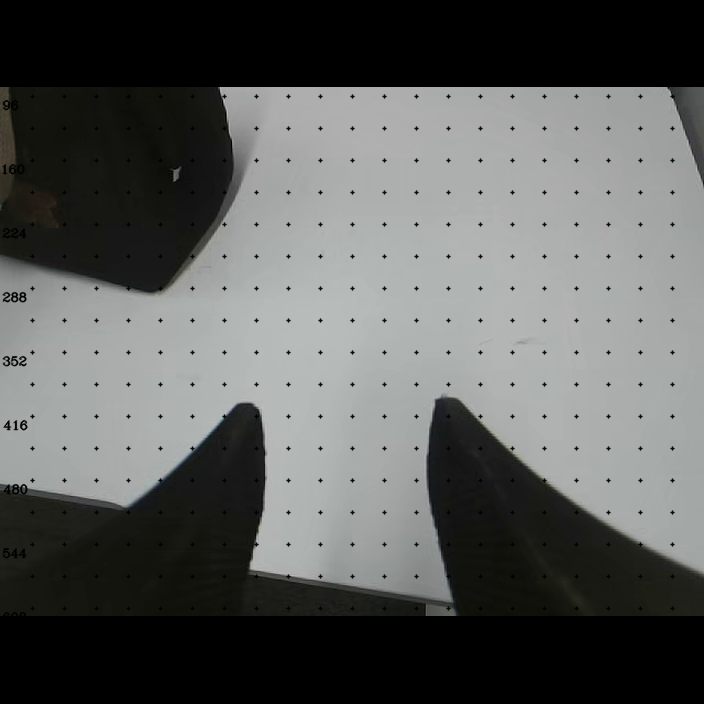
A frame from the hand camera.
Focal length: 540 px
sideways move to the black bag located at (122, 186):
15.7 cm to the left
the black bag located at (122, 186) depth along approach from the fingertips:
30.2 cm
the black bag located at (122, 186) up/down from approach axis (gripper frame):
0.6 cm up
